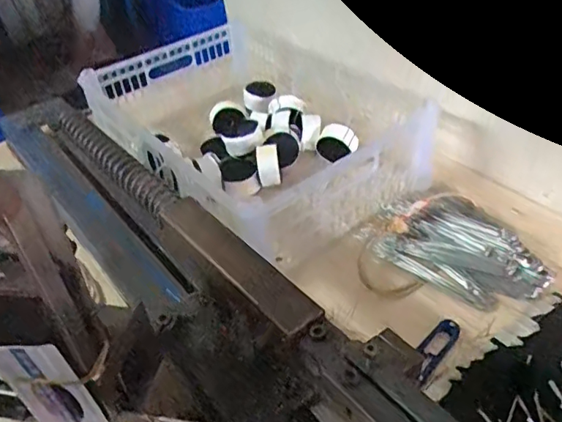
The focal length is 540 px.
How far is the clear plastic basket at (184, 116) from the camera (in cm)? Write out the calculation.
Endpoints: (85, 70), (397, 198)
Physical span ≈ 42.9 cm
Span in pixels = √((397 − 85)² + (198 − 70)²) = 337 px
Distance = focal length × physical span / span in pixels = 540 × 42.9 / 337 = 68.7 cm
